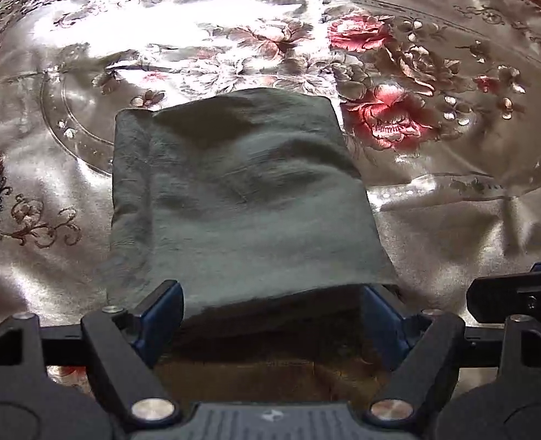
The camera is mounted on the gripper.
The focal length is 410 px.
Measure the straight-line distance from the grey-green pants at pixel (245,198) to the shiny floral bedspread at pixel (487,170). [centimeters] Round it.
That's roughly 25 centimeters.
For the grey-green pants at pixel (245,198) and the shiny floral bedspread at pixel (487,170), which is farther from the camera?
The shiny floral bedspread, it's more distant.
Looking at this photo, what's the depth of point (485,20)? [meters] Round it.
Maybe 0.56 meters.
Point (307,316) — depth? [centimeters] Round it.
Close to 25 centimeters.
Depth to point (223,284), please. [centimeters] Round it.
Looks like 25 centimeters.
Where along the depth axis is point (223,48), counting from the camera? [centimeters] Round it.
Approximately 48 centimeters.
